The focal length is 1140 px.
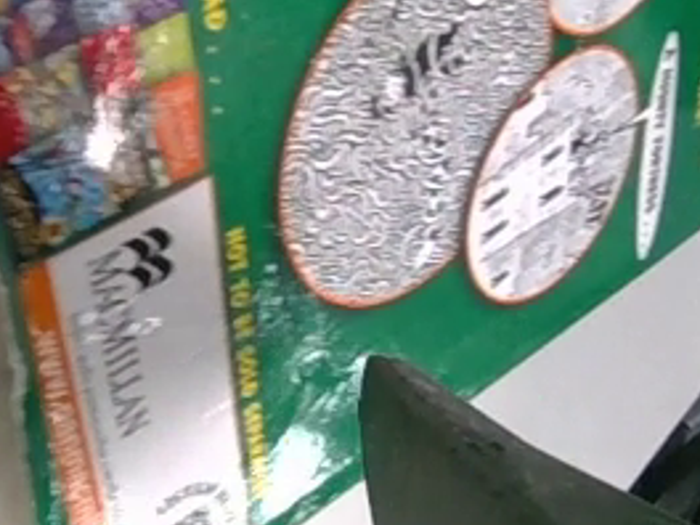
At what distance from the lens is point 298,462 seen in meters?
0.172

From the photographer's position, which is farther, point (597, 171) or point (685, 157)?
point (685, 157)

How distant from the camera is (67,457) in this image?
0.135 metres

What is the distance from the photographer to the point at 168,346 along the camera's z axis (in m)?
0.140

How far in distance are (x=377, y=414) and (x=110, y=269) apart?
0.039m

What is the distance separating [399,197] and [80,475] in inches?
2.34

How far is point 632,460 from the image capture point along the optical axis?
1.021 ft

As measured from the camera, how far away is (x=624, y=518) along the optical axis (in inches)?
3.85

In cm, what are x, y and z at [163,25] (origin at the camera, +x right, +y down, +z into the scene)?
(-2.0, -2.5, 11.8)

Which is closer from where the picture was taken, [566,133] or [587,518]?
[587,518]

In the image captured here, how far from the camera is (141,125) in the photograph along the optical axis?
122 millimetres

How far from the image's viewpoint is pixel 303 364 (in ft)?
0.536

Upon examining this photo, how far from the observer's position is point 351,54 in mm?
144

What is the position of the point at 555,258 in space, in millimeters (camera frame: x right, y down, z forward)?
(34, -1, 206)

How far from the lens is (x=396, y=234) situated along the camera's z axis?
0.168m

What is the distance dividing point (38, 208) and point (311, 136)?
41 millimetres

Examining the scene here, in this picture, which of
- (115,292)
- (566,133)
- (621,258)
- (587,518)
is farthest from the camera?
(621,258)

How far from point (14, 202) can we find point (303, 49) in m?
0.041

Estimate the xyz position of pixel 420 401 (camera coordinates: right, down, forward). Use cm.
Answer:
(0.7, 1.5, 12.6)

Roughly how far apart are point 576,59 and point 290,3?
0.220 feet

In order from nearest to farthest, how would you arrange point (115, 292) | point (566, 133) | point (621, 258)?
point (115, 292)
point (566, 133)
point (621, 258)
